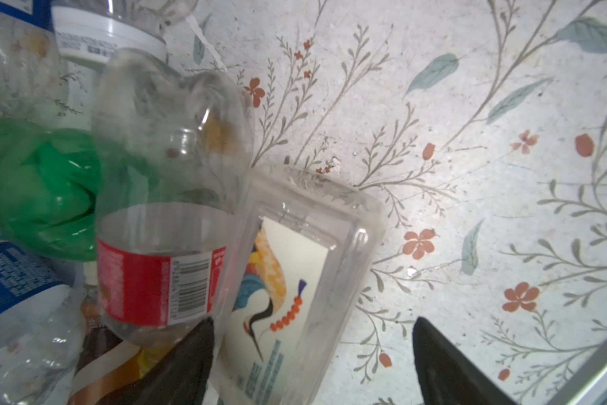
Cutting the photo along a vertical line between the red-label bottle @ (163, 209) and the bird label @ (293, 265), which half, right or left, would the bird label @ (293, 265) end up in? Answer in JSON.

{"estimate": "right"}

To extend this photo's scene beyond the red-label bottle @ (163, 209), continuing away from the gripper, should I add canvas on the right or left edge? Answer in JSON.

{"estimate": "left"}

